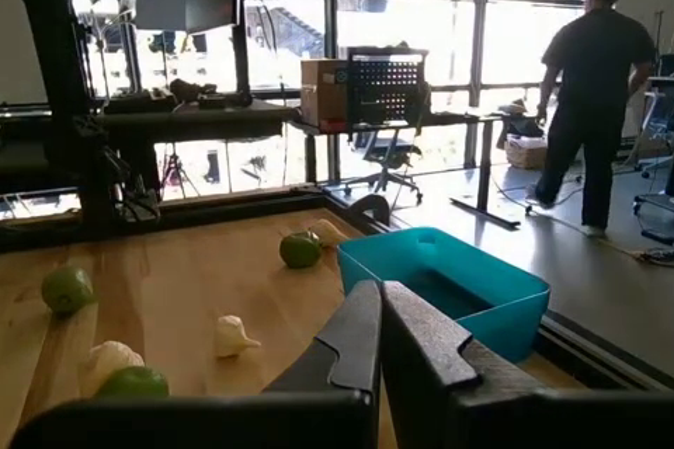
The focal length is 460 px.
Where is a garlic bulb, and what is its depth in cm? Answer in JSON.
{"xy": [232, 341], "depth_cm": 39.5}
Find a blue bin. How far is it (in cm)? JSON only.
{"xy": [510, 289], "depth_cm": 42.0}
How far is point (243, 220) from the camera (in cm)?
77.1
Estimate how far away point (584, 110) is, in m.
2.725
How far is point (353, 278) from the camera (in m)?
0.444
